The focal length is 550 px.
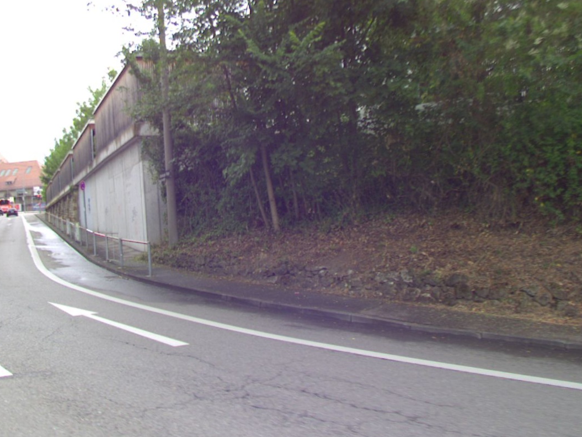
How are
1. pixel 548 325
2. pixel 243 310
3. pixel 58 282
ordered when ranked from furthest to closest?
1. pixel 58 282
2. pixel 243 310
3. pixel 548 325

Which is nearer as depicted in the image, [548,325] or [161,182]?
[548,325]

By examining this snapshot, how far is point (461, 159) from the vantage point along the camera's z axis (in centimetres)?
1130

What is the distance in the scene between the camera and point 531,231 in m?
10.8

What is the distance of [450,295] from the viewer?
32.8ft

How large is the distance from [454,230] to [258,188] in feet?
17.3

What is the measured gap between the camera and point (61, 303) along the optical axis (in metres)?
11.2

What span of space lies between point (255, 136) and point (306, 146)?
1218mm

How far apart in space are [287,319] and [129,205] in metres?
13.6

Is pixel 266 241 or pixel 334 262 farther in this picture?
pixel 266 241

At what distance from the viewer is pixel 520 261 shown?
10.2 metres

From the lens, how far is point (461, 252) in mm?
10799

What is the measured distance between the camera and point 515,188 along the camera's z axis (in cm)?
1068

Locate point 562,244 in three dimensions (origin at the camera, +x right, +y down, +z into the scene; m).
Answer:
(4.54, 0.44, 10.32)

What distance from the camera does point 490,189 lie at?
38.0 ft

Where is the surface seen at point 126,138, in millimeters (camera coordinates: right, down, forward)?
(-6219, -2944, 20145)

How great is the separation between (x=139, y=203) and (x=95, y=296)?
26.5 ft

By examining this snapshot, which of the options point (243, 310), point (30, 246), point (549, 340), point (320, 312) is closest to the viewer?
point (549, 340)

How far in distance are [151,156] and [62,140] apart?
41.0m

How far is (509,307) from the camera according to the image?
31.5 feet

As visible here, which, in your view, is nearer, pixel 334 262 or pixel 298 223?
pixel 334 262

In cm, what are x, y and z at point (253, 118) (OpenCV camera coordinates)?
(-92, -228, 1301)

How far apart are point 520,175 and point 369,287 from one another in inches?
129
